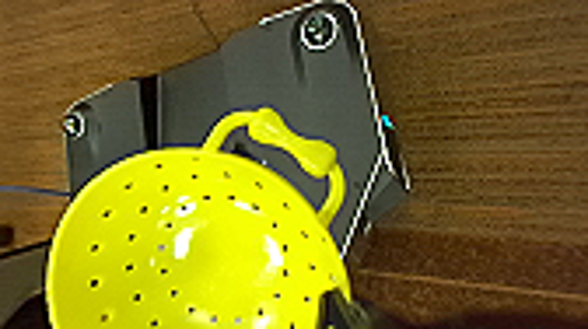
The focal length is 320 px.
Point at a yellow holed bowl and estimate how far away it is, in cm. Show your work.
Position in the image: (194, 246)
Endpoints: (61, 229), (323, 229)
Apparent span = 323 - 61 = 262 px
Physical span: about 12.4 cm
Distance from the camera = focal length * physical span / apparent span = 320 * 12.4 / 262 = 15.1 cm
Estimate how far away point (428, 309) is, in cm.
67.0
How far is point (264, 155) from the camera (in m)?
0.488
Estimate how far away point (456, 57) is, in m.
0.635
